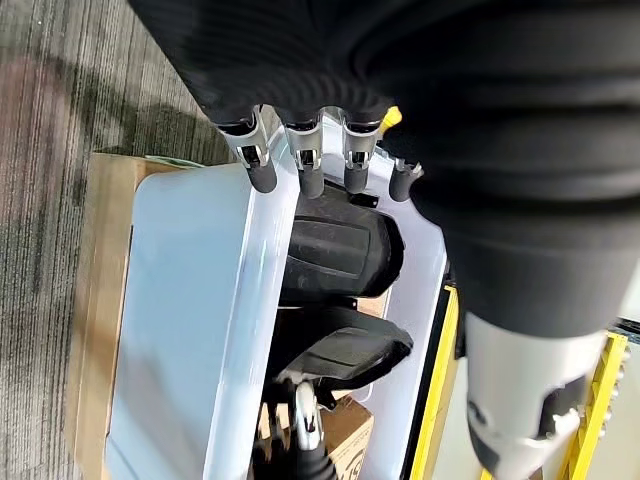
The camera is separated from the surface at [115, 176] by 17.1 in.
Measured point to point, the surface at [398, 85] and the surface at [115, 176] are 19.4 in apart.
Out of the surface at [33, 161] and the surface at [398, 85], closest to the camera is the surface at [398, 85].
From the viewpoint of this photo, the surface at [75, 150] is 19.0 in away.
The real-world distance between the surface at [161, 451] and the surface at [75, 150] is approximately 18.0 in.
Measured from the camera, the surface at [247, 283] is 7.7 in away.
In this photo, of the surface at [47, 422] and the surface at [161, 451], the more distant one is the surface at [47, 422].
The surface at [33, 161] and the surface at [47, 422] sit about 16.9 in from each other.
